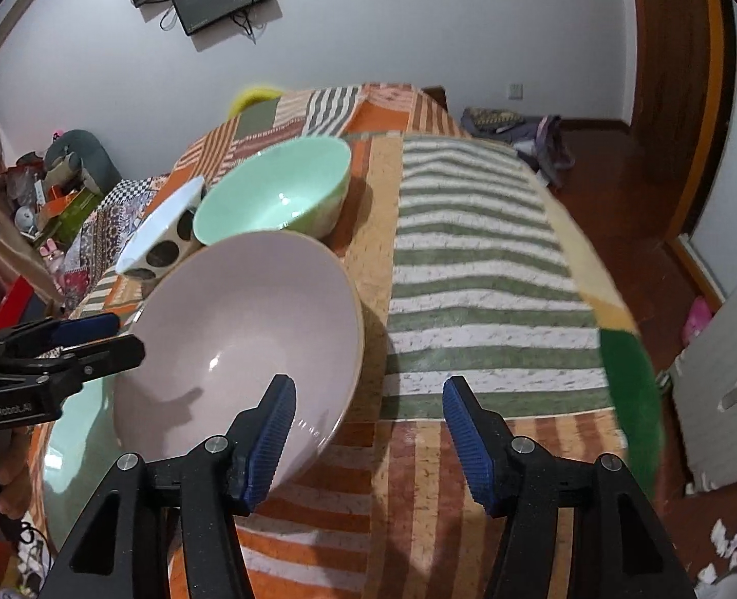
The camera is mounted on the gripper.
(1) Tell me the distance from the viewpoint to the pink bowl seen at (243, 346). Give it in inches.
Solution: It's about 8.0 inches away.
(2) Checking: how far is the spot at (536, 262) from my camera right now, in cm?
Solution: The camera is 20.0 centimeters from the spot at (536, 262).
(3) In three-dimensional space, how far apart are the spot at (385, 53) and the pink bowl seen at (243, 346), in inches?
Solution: It comes to 57.8 inches.
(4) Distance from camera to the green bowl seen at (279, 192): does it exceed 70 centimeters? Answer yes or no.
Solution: No
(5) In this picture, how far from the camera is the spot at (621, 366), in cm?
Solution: The spot at (621, 366) sits about 14.9 centimeters away.
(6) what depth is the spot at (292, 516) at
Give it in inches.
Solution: Approximately 5.3 inches.
